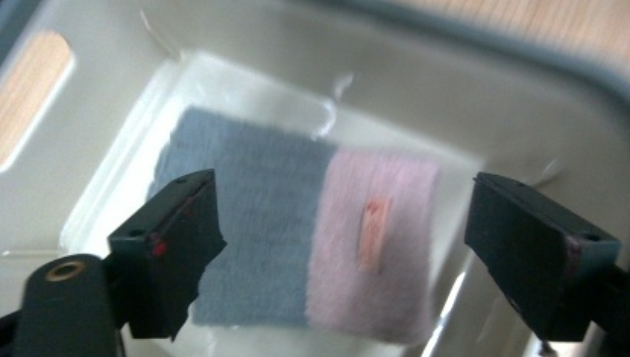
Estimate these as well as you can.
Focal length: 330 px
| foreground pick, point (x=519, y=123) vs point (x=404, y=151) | Point (x=519, y=123) |
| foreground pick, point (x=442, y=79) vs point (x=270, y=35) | Point (x=442, y=79) |
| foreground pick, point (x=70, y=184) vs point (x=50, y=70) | Point (x=50, y=70) |
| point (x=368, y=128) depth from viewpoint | 189 millimeters |
